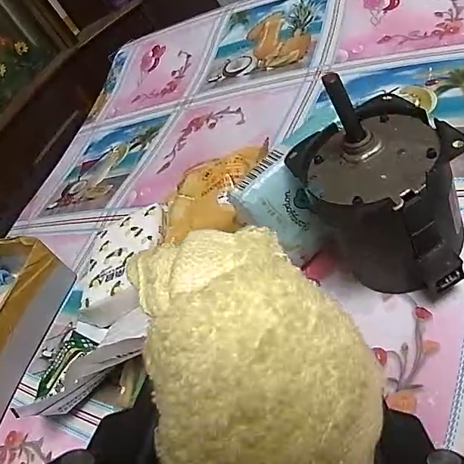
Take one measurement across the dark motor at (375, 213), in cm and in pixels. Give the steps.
Physical size ≈ 7.8 cm
Edges: (348, 271), (426, 108)
Apparent size = √((426 - 348)² + (271 - 108)²) = 181 px
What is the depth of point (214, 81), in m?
0.436
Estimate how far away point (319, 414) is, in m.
0.079
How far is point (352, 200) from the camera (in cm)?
16.6
